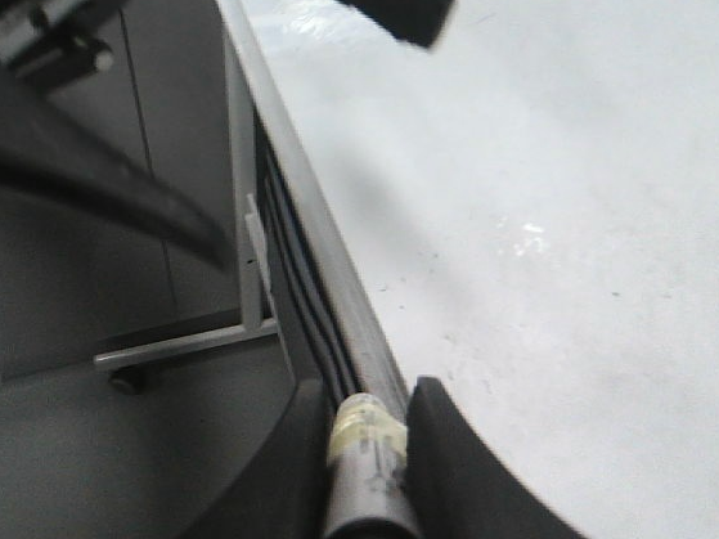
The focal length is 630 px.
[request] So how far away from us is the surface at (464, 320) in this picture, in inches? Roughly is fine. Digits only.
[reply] 11
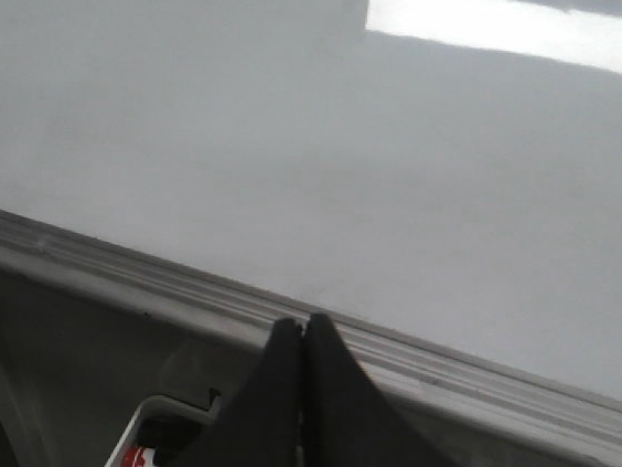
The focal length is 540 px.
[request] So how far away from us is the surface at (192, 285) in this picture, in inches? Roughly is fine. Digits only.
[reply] 7
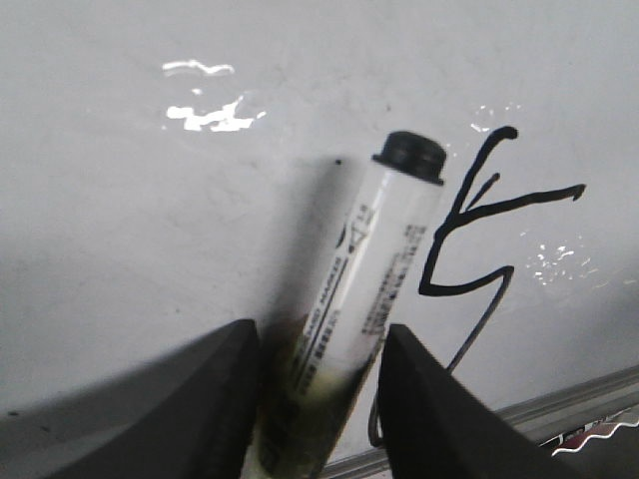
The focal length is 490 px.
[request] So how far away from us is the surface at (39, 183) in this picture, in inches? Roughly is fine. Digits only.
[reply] 4
